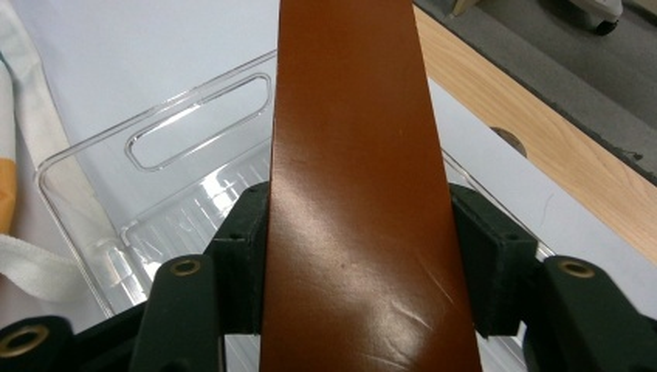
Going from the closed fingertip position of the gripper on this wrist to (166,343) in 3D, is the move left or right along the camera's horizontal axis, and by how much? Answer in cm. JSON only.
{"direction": "left", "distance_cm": 3.3}

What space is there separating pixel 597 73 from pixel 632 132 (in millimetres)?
261

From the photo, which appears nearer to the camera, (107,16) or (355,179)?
(355,179)

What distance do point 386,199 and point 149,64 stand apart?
0.839ft

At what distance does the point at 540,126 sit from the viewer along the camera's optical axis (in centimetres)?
30.6

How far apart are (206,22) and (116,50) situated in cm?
7.6

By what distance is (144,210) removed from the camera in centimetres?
21.1

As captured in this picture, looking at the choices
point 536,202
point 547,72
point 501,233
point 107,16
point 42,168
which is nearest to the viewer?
point 501,233

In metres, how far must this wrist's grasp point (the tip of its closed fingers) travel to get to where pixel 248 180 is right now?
0.131

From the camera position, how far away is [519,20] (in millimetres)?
1316

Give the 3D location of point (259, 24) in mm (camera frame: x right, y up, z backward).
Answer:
(-60, 145, -297)

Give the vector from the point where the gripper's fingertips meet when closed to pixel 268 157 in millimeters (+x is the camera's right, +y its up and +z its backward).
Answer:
(-50, 29, -124)

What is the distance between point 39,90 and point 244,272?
269mm

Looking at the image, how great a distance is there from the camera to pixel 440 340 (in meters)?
0.075

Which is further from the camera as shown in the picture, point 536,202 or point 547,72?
point 547,72

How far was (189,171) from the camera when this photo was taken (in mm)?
225

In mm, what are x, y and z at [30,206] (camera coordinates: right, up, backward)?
(-182, -12, -204)

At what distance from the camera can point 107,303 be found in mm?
186

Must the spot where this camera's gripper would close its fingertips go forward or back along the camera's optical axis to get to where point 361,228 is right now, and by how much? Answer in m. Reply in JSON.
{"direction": "back", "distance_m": 0.028}

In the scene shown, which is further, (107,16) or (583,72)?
(583,72)

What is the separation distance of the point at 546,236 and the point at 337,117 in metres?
0.213

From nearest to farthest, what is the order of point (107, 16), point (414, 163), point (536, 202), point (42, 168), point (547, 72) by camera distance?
point (414, 163) < point (42, 168) < point (536, 202) < point (107, 16) < point (547, 72)

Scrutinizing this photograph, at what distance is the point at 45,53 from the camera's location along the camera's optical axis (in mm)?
259

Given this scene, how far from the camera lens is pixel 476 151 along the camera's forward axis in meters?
0.261

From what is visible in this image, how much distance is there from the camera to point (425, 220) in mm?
86

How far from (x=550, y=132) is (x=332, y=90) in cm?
28.8

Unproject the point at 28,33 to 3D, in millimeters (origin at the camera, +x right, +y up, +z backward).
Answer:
(-237, 122, -266)
